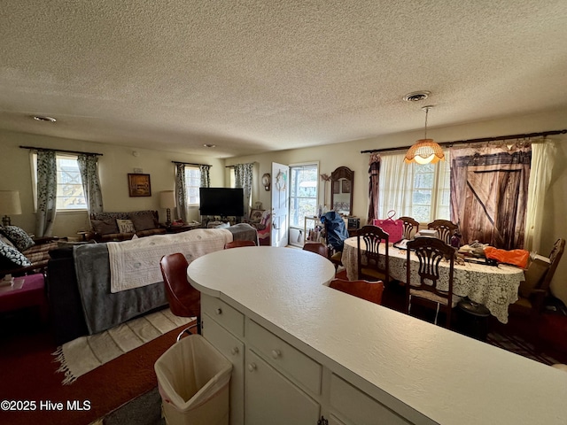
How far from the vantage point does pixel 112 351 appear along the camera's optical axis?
1.96m

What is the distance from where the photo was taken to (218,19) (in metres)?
1.27

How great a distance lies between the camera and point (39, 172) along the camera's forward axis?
13.5ft

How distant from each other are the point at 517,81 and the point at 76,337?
457 cm

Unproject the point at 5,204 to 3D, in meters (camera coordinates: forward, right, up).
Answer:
(3.38, -4.21, 0.11)

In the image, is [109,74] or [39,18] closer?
[39,18]

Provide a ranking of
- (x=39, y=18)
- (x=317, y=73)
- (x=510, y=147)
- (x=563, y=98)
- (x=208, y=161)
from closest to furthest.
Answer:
(x=39, y=18) < (x=317, y=73) < (x=563, y=98) < (x=510, y=147) < (x=208, y=161)

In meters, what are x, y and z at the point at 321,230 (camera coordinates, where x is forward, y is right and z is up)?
(4.32, 0.73, -0.35)

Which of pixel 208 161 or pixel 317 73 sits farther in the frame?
pixel 208 161

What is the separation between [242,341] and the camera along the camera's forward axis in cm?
105

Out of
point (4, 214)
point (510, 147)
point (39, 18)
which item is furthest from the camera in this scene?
point (4, 214)

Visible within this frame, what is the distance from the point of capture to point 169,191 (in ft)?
18.3

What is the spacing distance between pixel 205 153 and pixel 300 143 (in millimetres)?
2872

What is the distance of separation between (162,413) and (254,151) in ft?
16.8

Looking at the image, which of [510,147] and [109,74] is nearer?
[109,74]

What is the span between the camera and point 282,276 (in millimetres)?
1343

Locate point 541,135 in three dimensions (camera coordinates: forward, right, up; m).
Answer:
(2.60, 3.01, 0.90)

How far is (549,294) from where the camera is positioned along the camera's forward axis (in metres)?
2.64

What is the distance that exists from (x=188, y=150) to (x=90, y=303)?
167 inches

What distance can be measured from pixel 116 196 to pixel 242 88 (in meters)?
4.53

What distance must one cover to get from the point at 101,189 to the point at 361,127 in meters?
5.36

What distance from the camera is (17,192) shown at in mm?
3537

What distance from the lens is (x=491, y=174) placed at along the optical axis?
113 inches
